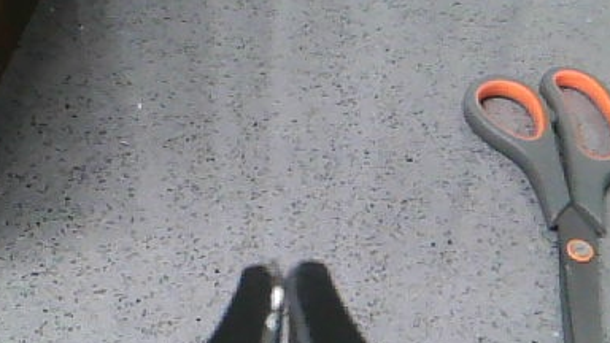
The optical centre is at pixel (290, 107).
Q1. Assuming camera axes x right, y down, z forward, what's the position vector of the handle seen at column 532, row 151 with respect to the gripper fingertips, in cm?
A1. [11.3, -1.1, 24.8]

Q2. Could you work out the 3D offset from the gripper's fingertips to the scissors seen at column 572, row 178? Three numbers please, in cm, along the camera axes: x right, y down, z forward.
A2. [12.7, 0.1, 23.7]

